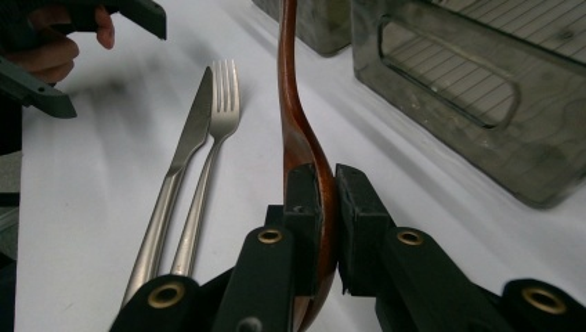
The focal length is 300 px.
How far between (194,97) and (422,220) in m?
0.203

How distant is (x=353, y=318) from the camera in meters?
0.136

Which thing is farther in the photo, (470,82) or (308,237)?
(470,82)

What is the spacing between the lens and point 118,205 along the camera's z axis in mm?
208

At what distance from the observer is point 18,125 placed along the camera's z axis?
0.307 m

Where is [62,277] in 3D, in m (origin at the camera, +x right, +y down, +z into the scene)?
(-0.142, 0.069, 0.184)

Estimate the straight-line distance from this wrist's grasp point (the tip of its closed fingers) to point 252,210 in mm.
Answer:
79

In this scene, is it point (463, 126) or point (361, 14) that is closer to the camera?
point (463, 126)

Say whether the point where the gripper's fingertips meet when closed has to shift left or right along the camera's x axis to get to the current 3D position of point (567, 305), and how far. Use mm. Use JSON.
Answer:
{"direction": "right", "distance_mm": 38}

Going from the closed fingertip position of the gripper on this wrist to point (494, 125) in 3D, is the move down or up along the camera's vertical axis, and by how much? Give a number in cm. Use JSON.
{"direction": "up", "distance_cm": 2.5}

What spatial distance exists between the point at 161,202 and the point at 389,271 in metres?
0.170

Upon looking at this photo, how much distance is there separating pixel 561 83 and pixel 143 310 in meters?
0.140

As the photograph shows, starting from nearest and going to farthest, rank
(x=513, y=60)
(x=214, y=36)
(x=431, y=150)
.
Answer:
(x=513, y=60) < (x=431, y=150) < (x=214, y=36)

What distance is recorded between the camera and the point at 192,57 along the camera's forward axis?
298 millimetres

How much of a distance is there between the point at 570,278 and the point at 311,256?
12.8cm

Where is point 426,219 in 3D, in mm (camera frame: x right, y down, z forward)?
(69, 28, 154)

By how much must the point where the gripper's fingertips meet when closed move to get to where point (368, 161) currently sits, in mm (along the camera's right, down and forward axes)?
(37, -9, 70)

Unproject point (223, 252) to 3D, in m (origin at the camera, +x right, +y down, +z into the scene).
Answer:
(-0.039, 0.049, 0.170)

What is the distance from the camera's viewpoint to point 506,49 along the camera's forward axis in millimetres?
112

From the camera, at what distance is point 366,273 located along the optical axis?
0.072 m

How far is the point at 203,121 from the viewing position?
0.770 feet

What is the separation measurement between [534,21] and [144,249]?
1.030 feet

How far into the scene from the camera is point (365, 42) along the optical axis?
0.189 metres

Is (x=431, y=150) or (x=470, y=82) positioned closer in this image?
(x=431, y=150)

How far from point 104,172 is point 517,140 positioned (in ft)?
0.868

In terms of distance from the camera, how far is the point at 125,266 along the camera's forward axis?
0.179 m

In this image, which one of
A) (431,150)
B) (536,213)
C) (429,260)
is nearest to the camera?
(429,260)
